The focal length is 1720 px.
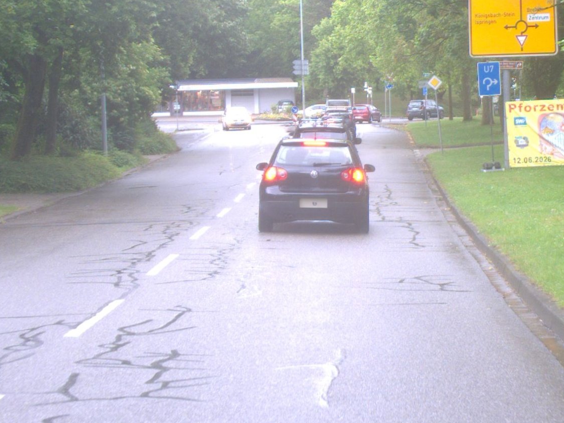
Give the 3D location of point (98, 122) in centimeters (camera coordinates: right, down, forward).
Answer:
(-605, -290, 5699)

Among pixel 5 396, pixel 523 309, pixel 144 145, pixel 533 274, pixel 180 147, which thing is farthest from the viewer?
pixel 180 147

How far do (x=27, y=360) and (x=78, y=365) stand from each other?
513mm

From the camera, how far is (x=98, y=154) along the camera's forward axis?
52.2 meters

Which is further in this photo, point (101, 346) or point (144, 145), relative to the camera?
point (144, 145)

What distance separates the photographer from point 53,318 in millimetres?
14641

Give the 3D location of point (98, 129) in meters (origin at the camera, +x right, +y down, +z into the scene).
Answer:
(-6.03, -2.71, 57.06)

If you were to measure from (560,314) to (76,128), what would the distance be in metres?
42.9

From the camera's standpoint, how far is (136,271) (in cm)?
1929

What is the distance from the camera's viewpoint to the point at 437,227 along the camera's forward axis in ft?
90.3

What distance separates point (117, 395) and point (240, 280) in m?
7.66

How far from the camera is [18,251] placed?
23.4 m

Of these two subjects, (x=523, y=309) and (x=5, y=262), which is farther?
(x=5, y=262)

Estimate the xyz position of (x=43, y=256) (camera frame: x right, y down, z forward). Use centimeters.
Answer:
(-307, 57, 2233)

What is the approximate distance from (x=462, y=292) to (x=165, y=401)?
7.30 m

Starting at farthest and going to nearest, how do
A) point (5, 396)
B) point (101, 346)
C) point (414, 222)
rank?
point (414, 222)
point (101, 346)
point (5, 396)

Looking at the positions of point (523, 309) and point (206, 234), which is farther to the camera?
point (206, 234)

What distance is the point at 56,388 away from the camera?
10.5m

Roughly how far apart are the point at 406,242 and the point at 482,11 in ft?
101

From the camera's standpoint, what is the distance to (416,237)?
25.3 metres

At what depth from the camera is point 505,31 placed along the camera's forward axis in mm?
46427

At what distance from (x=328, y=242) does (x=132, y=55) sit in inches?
1235

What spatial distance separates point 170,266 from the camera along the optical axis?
65.4 feet
